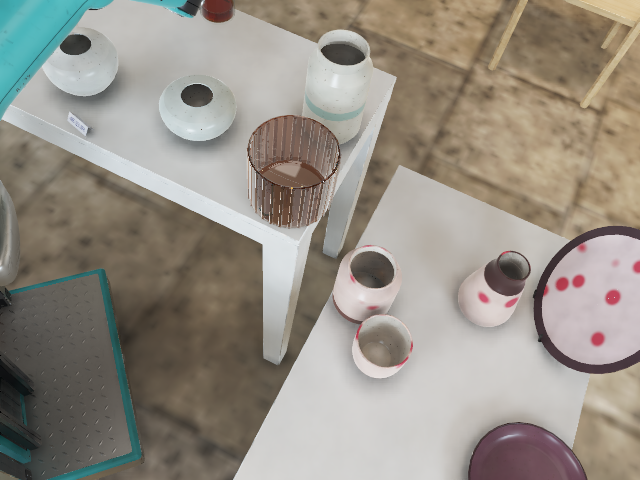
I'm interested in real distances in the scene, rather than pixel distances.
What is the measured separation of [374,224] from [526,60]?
5.261ft

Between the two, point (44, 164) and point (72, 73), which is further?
point (44, 164)

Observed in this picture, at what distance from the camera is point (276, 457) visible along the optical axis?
108.8 centimetres

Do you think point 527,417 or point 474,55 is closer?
point 527,417

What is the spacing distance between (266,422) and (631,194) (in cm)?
178.3

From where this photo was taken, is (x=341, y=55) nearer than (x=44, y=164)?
Yes

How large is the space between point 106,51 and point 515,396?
105.0 cm

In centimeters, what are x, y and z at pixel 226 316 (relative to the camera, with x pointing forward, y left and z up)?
(185.1, 28.8, -23.6)

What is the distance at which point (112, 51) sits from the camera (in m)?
1.176

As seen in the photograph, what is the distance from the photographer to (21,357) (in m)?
1.586

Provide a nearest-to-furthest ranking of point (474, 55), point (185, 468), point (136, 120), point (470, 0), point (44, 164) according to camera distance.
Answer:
1. point (136, 120)
2. point (185, 468)
3. point (44, 164)
4. point (474, 55)
5. point (470, 0)

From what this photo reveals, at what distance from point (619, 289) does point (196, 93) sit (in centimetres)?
92.1

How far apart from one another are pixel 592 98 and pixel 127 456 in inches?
83.33

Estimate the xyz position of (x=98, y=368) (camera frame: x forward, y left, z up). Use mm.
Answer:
(1592, 588, -341)

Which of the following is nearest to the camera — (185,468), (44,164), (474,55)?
(185,468)

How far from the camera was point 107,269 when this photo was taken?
1.888 metres

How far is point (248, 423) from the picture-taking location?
5.570 ft

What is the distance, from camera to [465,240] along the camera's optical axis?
136.3cm

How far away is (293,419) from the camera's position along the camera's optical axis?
1.125 m

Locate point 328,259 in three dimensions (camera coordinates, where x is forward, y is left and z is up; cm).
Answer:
(198.7, -2.8, -6.5)

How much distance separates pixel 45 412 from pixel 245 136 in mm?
900

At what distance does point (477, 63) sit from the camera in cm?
252.6

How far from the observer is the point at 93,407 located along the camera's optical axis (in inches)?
60.67
